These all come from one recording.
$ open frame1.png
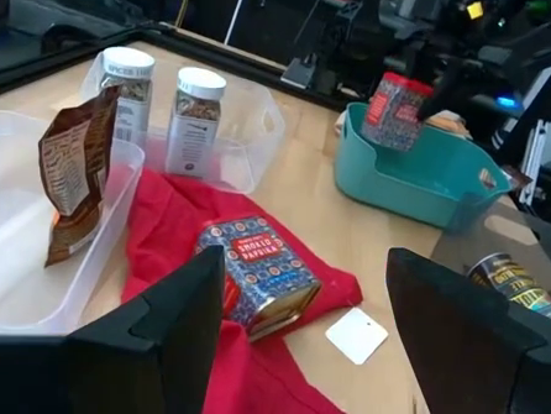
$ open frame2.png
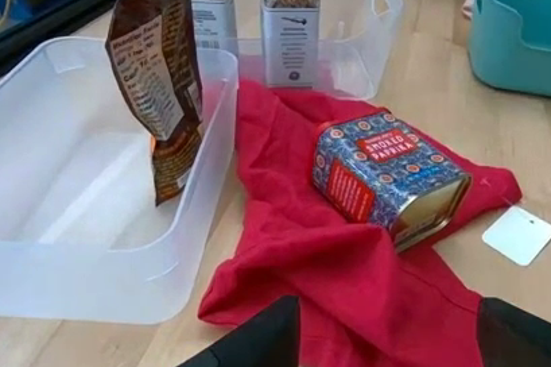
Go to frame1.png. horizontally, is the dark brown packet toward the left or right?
left
